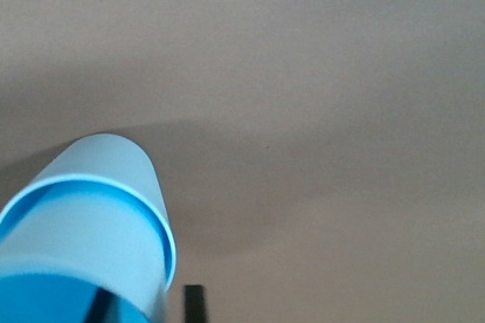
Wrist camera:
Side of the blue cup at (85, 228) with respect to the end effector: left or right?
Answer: Left.
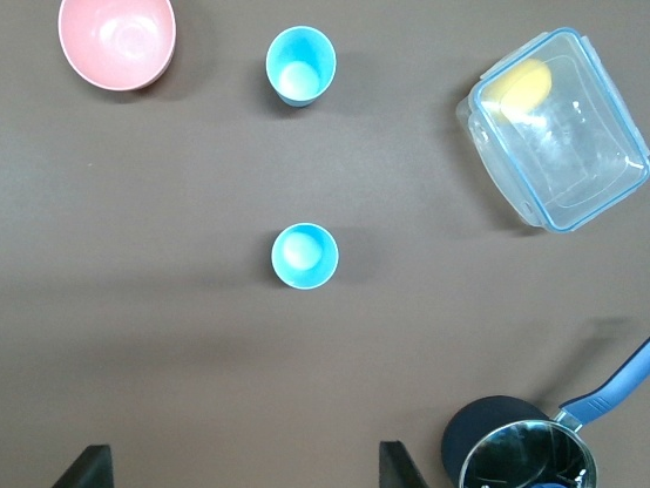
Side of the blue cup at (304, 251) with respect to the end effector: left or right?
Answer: Right.
